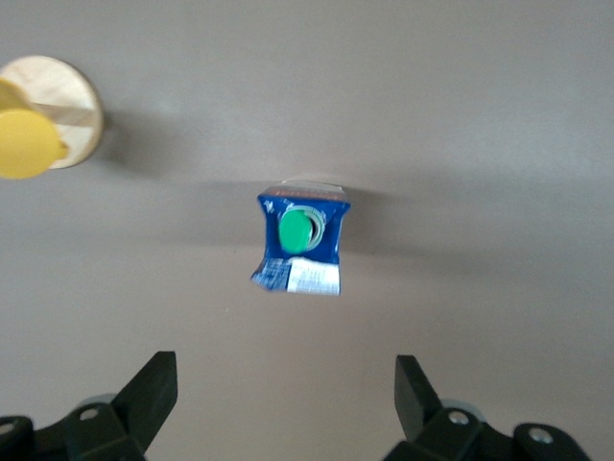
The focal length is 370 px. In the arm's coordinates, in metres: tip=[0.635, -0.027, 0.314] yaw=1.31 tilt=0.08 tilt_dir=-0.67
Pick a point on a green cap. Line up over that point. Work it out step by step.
Green cap: at (295, 225)
Spot straight below the gripper: (300, 294)
Gap right in the picture ≈ -0.003 m
Gap up in the picture ≈ 0.052 m
Picture right, in the arm's axes = (cos(yaw), sin(yaw)) = (cos(1.31), sin(1.31)) = (0.258, 0.966)
Picture up, in the arm's axes = (-sin(yaw), cos(yaw)) = (-0.966, 0.258)
Move = gap right × picture right + gap up × picture up = -0.003 × (0.258, 0.966) + 0.052 × (-0.966, 0.258) = (-0.051, 0.011) m
New position = tip + move = (0.635, -0.027) + (-0.051, 0.011) = (0.584, -0.016) m
Distance to move = √((-0.051)² + 0.011²) = 0.052 m
Lined up before the move (within 0.02 m)? 0.052 ≥ 0.02, so no
